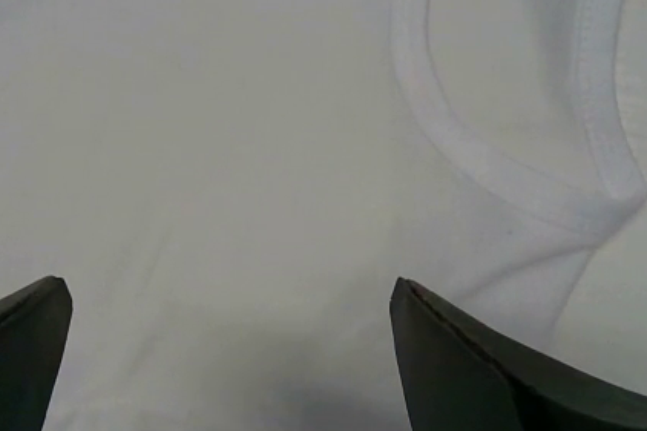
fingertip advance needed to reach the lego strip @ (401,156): Not in this picture.
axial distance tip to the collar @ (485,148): 9.0cm.
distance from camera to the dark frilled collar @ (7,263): Not in frame.
